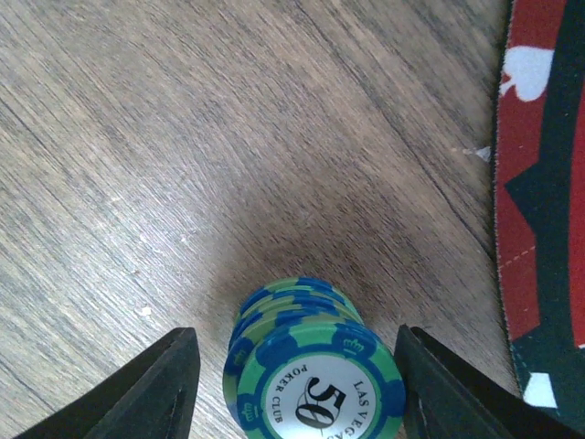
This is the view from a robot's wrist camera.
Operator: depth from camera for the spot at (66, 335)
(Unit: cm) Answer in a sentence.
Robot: Along the camera's viewing axis, the spot at (66, 335) is 11.0 cm out.
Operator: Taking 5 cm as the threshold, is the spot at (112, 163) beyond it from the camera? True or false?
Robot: true
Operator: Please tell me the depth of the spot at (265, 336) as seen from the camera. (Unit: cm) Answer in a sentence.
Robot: Measured from the camera, the spot at (265, 336) is 8.4 cm away.
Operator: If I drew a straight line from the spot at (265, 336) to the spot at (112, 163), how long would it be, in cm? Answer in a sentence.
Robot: distance from the spot at (265, 336) to the spot at (112, 163) is roughly 6.4 cm
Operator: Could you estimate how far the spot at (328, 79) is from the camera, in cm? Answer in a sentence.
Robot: The range from the camera to the spot at (328, 79) is 9.5 cm.
